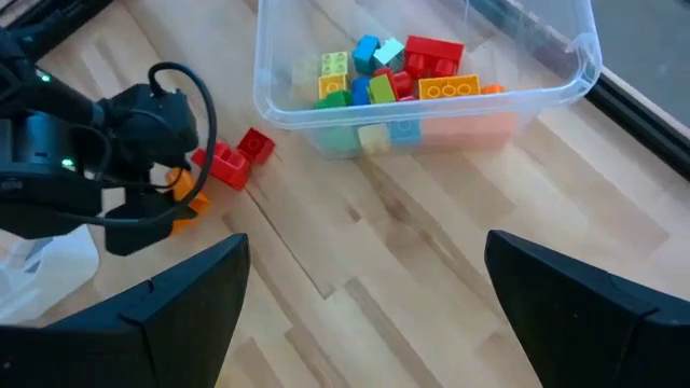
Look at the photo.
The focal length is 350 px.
After a horizontal flip of the picture, which one should I tell a viewer is the leftmost, the small blue block at (368,44) or the red studded block at (257,146)?
=> the small blue block
If the photo were rotated 180 degrees, which side of the small blue block at (368,44) would the red studded block at (257,146) be on, right or left?
=> right
If the photo were rotated 90 degrees clockwise, which would be further left: the red studded block at (257,146) or the small blue block at (368,44)?
=> the red studded block
If this photo were turned upside down, which would then appear lower in it: the red studded block at (257,146) or the small blue block at (368,44)?
=> the small blue block
